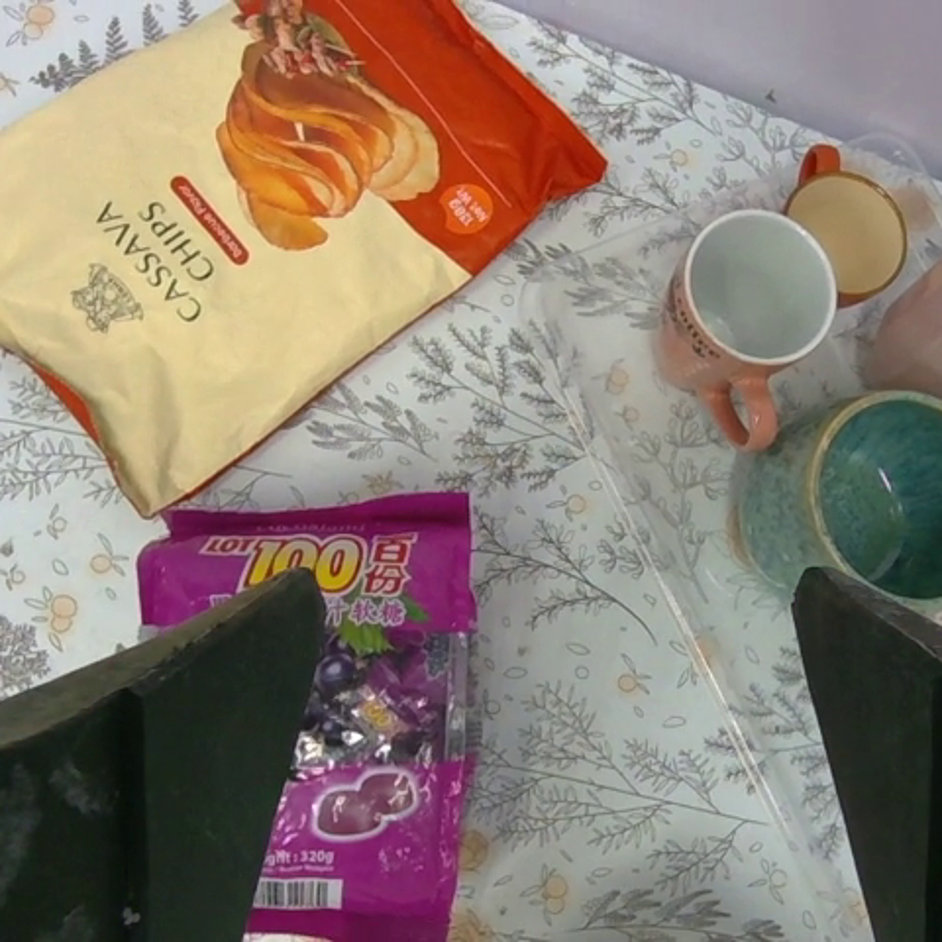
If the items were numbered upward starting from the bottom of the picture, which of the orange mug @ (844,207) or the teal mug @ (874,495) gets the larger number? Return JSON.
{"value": "the orange mug"}
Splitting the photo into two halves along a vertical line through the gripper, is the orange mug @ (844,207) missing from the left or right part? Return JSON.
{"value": "left"}
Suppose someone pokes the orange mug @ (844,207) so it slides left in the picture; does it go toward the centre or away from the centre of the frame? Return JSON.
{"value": "toward the centre"}
